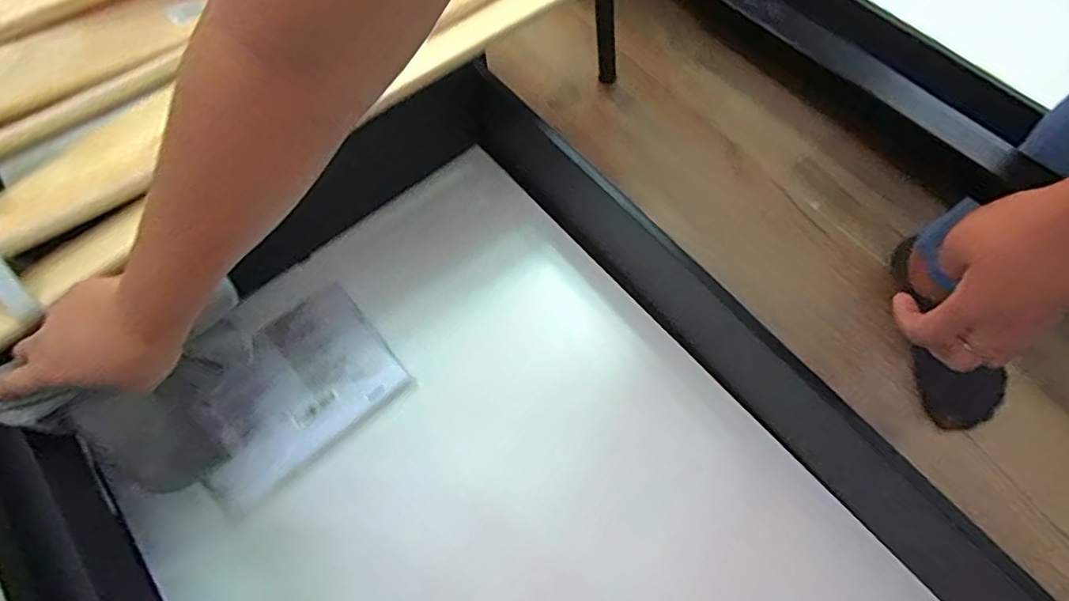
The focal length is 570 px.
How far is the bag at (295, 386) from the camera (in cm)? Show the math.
Edge pixels: (203, 484), (384, 340)
Actual size: about 26.1 cm
Apparent size = sqrt((384 - 203)^2 + (484 - 340)^2) = 231 px
Depth = focal length * actual size / apparent size = 570 * 26.1 / 231 = 64.4 cm
